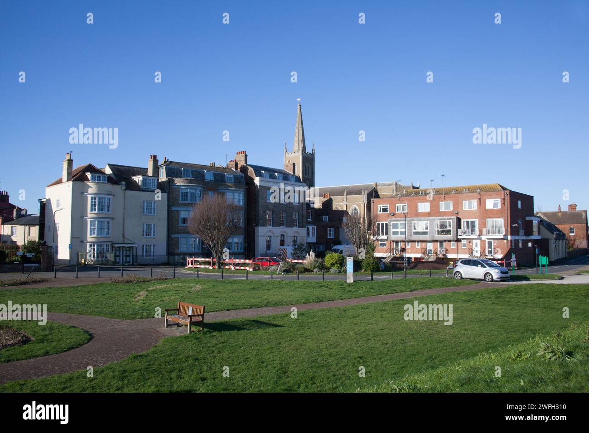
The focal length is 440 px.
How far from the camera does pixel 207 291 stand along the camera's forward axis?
76.6 feet

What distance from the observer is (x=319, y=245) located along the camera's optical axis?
68.2m

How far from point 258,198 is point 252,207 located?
5.27 ft

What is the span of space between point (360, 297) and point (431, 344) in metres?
9.58

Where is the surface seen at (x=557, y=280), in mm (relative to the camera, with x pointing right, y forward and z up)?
(15996, 26859, -3899)

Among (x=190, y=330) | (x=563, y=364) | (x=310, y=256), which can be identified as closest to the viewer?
(x=563, y=364)

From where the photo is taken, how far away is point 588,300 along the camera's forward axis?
1898 cm

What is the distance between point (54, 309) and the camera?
17750mm

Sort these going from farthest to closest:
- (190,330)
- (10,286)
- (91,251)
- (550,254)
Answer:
(550,254), (91,251), (10,286), (190,330)

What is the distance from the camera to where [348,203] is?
75.9 metres

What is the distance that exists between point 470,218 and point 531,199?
29.4 feet

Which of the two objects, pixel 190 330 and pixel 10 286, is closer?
pixel 190 330

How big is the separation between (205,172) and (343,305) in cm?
3745

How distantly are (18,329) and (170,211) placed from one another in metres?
37.4

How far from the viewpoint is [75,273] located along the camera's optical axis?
33.8m

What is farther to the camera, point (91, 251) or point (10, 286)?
point (91, 251)

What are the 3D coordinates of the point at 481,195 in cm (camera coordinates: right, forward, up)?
(2092, 4931, 230)

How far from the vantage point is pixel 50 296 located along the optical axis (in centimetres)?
2155

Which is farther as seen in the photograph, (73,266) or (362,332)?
(73,266)

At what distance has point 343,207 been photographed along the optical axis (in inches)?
3007

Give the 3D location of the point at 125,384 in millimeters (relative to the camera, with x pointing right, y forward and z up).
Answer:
(-3236, 8445, -3210)

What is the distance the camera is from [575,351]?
338 inches

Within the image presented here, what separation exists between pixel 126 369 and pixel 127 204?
40.6 metres
